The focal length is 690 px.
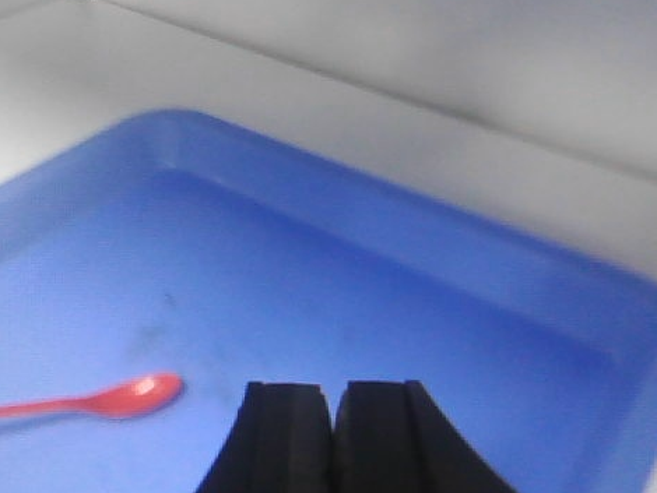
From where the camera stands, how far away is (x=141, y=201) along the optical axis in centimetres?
38.9

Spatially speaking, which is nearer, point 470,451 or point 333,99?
point 470,451

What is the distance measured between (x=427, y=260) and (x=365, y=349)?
0.062 meters

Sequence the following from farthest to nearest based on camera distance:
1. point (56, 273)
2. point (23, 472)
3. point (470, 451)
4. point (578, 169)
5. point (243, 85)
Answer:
point (243, 85) > point (578, 169) > point (56, 273) > point (23, 472) > point (470, 451)

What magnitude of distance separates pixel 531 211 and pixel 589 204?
0.113 feet

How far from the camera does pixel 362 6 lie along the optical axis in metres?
0.481

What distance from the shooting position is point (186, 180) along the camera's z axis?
0.404 m

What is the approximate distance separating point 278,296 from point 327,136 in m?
0.157

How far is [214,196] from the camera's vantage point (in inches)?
15.40

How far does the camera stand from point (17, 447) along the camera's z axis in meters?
0.266

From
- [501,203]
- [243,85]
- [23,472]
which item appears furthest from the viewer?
[243,85]

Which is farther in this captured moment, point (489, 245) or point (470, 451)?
point (489, 245)

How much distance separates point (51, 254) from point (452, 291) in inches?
7.95

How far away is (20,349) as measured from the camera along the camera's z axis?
30.5 centimetres

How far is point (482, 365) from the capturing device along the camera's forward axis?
0.295m

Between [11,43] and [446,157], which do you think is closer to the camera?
[446,157]

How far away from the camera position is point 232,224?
37.2cm

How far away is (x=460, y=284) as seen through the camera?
0.332 metres

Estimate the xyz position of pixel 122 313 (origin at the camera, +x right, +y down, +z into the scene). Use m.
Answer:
(-0.095, 0.031, 0.321)

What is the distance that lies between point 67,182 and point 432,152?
0.216m

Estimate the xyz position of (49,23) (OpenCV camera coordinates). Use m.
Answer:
(-0.240, -0.193, 0.603)

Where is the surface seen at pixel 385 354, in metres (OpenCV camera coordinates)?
(0.025, 0.047, 0.301)

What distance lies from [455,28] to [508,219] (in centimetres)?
14.3
